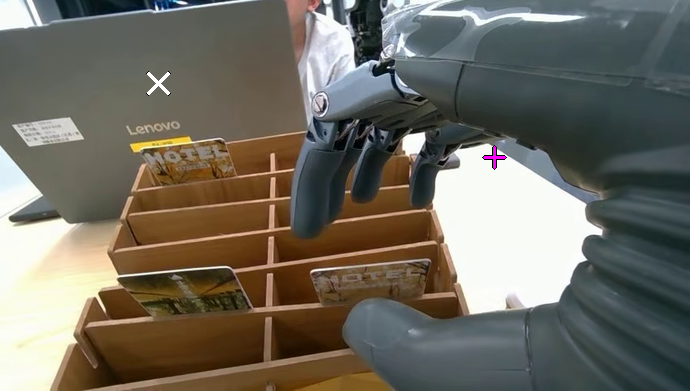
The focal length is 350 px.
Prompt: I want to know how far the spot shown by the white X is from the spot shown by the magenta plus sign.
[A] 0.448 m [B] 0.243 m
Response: [A]

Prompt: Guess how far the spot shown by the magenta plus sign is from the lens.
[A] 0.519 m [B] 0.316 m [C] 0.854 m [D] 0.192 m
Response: [A]

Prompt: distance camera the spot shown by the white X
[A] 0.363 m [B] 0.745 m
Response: [A]

